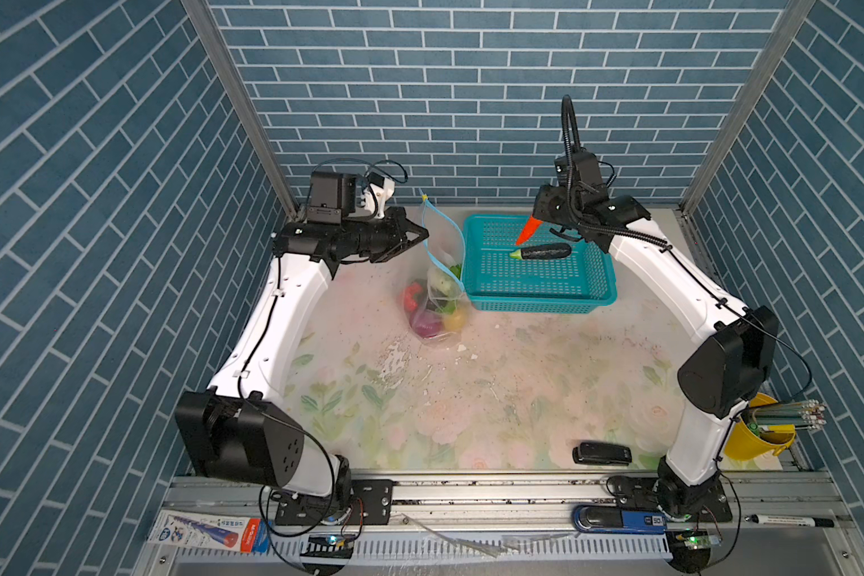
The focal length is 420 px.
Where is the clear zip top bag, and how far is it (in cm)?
(441, 310), 83.8 cm
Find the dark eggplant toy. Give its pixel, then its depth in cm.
(528, 254), 108.4 cm
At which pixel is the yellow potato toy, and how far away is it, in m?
(457, 318), 0.912 m
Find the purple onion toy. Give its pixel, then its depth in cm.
(426, 323), 91.8 cm
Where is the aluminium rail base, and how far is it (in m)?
(192, 504), 0.758 m
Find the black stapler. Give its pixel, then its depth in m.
(589, 453), 0.773 m
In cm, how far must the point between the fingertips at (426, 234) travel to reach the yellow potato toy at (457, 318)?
24.0
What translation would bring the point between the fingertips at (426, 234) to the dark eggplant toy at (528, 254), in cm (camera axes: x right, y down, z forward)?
22.8, 4.6, 32.0
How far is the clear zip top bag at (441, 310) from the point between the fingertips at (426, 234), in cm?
17.0
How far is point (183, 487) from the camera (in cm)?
78.0
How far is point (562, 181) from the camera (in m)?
0.657
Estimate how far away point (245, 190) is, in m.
1.035
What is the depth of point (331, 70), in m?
0.941
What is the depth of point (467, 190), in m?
1.229
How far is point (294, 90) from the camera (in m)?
0.983
